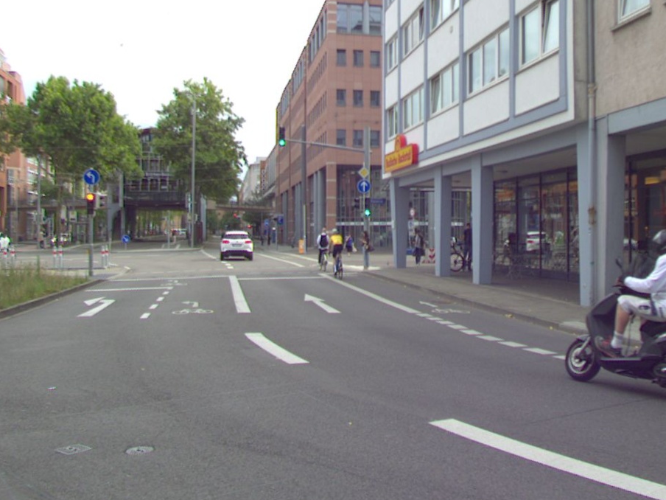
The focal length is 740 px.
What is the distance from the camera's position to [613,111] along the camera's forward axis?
13.7m

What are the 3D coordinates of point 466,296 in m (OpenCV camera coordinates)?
(3.42, 1.14, 18.56)

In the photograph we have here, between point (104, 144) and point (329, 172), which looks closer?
point (329, 172)

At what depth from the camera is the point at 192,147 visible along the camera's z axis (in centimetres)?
7685

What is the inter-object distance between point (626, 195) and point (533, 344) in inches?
198

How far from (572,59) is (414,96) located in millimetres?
13011

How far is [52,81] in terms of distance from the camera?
237ft

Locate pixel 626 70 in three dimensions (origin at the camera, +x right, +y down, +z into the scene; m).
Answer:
(5.44, -3.22, 13.17)

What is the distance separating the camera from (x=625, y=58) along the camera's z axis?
1316cm

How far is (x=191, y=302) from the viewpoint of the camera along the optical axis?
17.7 metres

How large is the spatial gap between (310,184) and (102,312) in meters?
57.1

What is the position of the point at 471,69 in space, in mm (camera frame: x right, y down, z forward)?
(4089, -5119, 21099)

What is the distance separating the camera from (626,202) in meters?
14.1

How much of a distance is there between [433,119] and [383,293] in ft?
22.8

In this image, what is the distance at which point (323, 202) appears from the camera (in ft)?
210

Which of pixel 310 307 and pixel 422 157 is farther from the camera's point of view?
pixel 422 157

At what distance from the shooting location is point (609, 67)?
45.3ft

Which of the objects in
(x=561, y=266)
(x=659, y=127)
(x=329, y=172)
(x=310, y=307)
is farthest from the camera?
(x=329, y=172)

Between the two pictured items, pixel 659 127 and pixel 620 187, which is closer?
pixel 659 127

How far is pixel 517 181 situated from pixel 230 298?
11.8m

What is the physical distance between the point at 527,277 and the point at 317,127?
4278 cm

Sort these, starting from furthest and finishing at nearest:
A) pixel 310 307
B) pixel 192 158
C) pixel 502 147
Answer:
pixel 192 158, pixel 502 147, pixel 310 307

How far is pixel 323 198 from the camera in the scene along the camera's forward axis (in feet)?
210
